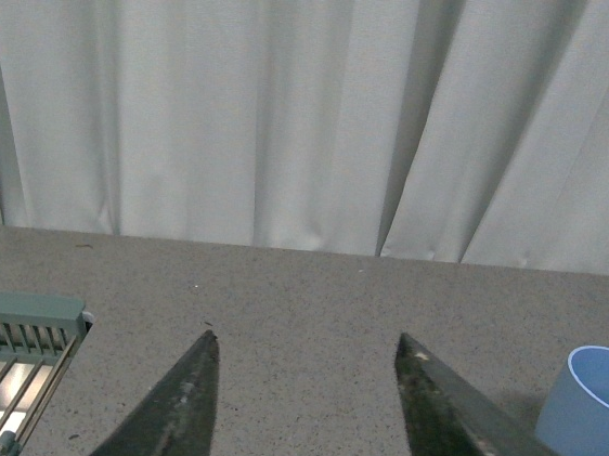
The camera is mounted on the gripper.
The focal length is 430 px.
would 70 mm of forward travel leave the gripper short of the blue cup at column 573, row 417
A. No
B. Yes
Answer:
B.
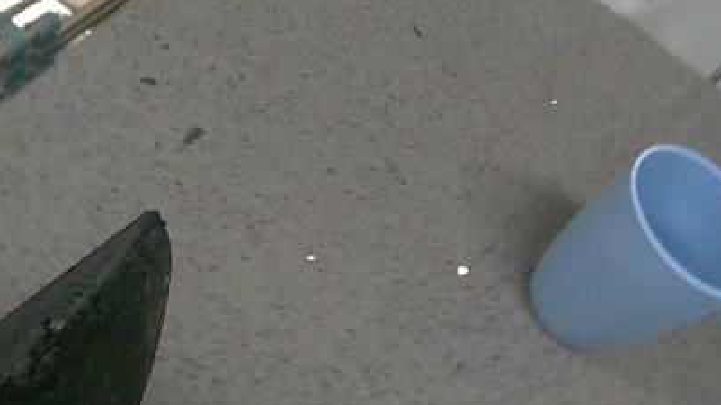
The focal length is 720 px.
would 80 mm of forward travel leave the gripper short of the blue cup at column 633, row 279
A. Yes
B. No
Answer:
A.
